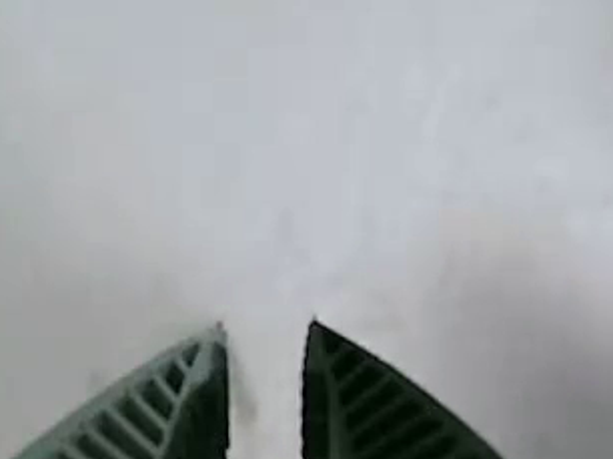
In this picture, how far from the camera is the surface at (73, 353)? 0.231 m
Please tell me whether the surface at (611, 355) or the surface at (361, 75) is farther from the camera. The surface at (361, 75)
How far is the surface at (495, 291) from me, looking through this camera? 0.232 m
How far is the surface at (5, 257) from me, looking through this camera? 0.246 m
